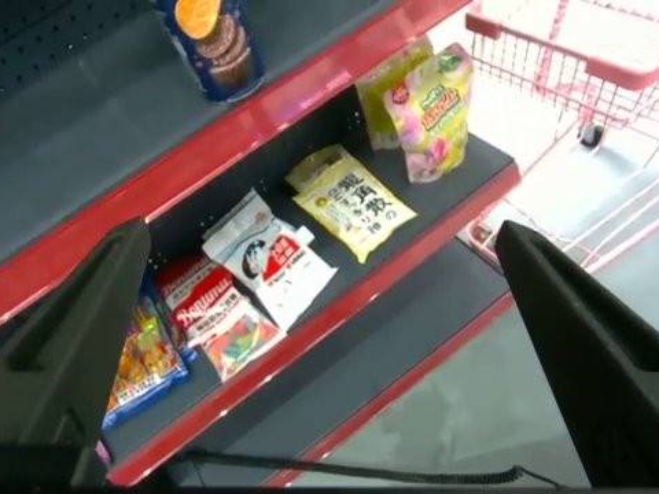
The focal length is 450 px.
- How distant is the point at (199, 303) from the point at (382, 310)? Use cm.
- 52.5 centimeters.
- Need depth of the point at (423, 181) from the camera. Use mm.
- 848 millimeters.
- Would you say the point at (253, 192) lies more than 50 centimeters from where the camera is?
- Yes.
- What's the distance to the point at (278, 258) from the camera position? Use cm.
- 77.1 centimeters.
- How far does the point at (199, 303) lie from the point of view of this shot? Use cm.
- 74.8 centimeters.
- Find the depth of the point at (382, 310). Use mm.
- 1138 millimeters.
